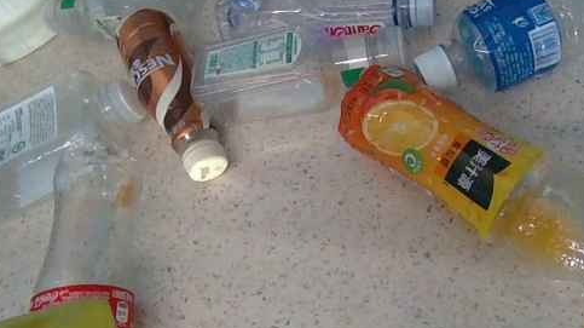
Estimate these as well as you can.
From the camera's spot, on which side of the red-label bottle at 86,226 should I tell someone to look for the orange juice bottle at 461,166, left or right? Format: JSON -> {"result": "right"}
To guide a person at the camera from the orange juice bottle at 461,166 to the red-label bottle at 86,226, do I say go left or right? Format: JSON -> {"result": "left"}
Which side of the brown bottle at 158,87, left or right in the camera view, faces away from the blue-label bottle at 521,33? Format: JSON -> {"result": "left"}
